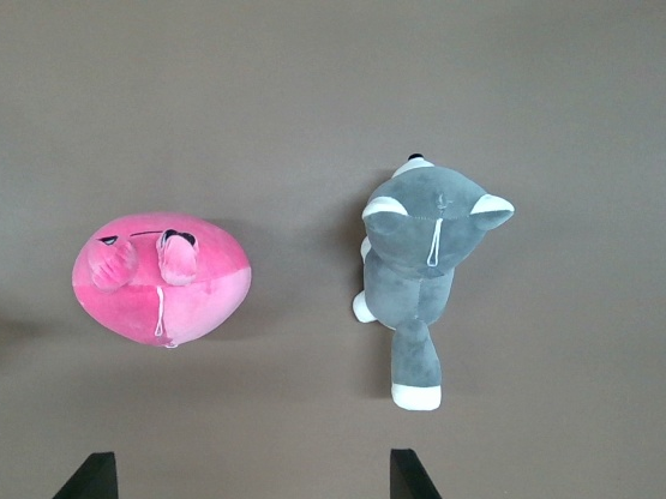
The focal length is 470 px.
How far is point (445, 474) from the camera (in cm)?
62.0
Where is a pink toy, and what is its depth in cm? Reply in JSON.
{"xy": [160, 276], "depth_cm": 42.5}
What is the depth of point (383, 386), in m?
0.607
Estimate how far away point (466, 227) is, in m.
0.435
